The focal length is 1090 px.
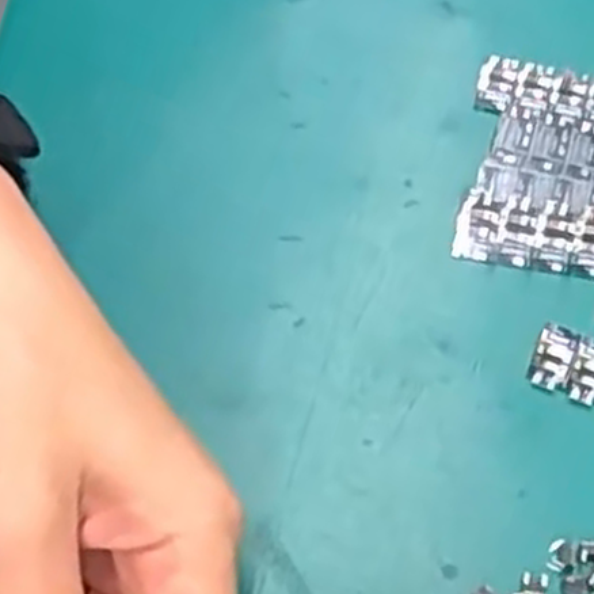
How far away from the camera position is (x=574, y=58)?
33.9cm

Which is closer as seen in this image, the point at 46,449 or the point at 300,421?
the point at 46,449

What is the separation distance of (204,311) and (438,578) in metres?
0.099

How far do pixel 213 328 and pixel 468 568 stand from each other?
0.097 meters

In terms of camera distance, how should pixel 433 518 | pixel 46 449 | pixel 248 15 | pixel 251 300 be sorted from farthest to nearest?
pixel 248 15, pixel 251 300, pixel 433 518, pixel 46 449

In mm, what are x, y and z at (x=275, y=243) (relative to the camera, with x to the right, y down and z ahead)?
(-6, -16, 319)

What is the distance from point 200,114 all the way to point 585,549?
0.172 m

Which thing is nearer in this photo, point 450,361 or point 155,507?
point 155,507

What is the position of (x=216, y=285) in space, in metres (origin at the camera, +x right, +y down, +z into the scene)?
(-0.023, -0.003, 0.314)

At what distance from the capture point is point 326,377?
0.301 metres

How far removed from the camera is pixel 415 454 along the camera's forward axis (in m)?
0.290

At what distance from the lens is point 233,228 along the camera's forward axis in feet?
1.055

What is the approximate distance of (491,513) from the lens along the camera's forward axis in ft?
0.920

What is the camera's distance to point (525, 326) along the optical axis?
0.991ft

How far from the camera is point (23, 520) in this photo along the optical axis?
216mm

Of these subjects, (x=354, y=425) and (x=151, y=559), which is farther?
(x=354, y=425)

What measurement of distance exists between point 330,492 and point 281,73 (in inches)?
5.30

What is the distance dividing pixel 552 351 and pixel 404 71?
10.3cm

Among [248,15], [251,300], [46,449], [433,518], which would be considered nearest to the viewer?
[46,449]

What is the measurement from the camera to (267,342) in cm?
30.6

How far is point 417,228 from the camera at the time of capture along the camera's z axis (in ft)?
1.050

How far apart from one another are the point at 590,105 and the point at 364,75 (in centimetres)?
7.1

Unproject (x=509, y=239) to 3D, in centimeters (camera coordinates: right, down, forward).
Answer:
(6.1, -1.7, 31.0)
